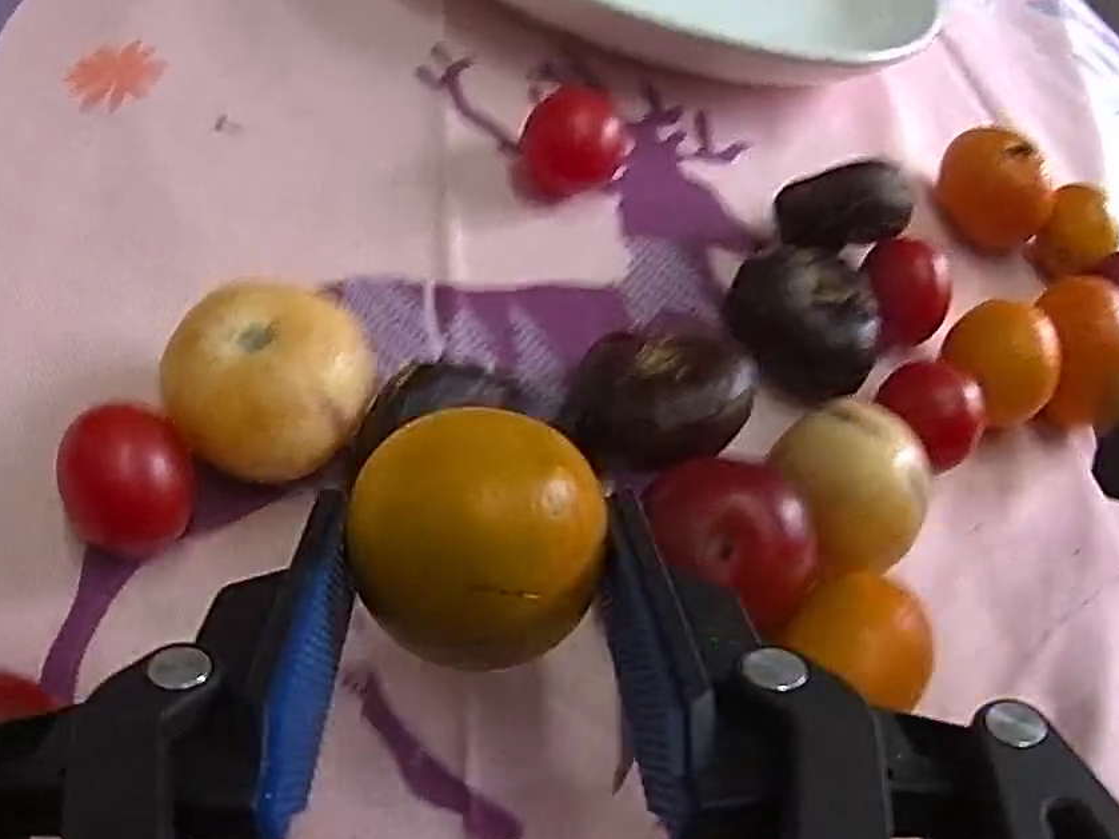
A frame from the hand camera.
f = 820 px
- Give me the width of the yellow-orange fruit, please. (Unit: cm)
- 3.5 cm
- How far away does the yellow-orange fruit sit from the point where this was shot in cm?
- 10.1 cm
